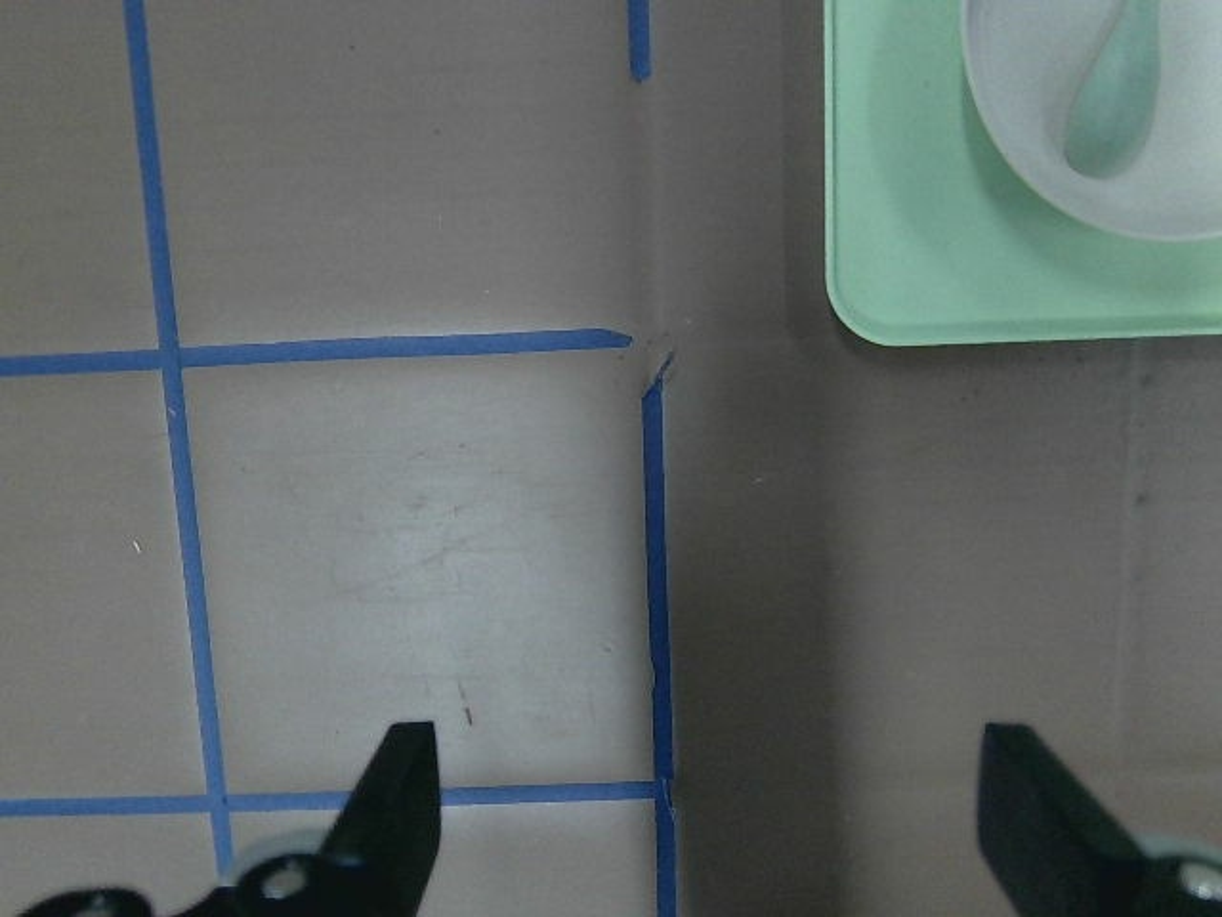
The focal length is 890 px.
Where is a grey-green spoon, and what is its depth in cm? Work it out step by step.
Location: (1110, 123)
Edges: (1084, 79), (1155, 95)
Size in the image = sqrt((1155 - 1084)**2 + (95 - 79)**2) = 73 px
Real size ~ 3.5 cm
Depth = focal length * real size / size in the image = 890 * 3.5 / 73 = 42.7 cm
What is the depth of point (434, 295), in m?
0.441
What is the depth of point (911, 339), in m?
0.428
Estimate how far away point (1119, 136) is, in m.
0.420
